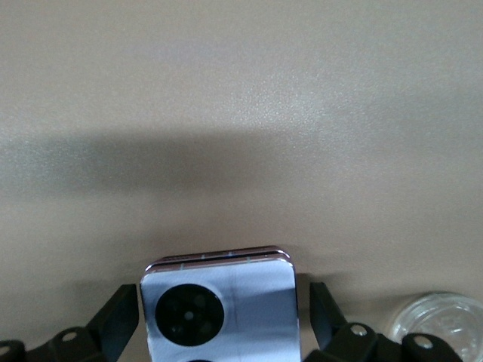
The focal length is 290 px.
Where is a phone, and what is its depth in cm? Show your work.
Position in the image: (220, 305)
Edge pixels: (145, 314), (296, 303)
Size in pixels = √((296 - 145)² + (314 - 303)²) = 151 px
Actual size ≈ 7.2 cm
Distance = focal length · actual size / size in pixels = 290 · 7.2 / 151 = 13.8 cm
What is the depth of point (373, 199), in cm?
14.6
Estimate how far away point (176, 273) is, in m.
0.14
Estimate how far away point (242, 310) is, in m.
0.14
